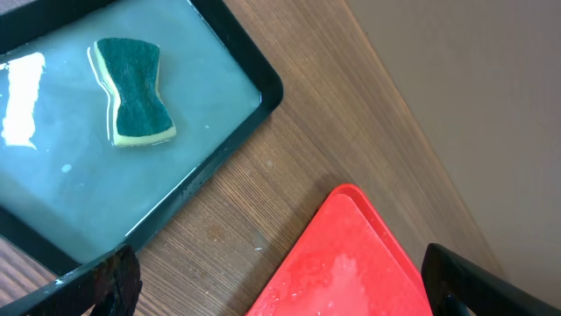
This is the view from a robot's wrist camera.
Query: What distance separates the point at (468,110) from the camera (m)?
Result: 0.480 metres.
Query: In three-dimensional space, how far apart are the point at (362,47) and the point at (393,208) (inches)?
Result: 11.0 inches.
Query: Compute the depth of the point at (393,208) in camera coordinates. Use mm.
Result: 484 millimetres.
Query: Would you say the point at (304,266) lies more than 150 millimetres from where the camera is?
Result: Yes.
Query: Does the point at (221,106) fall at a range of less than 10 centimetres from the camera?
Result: No.
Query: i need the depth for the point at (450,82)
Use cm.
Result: 46.6 centimetres.
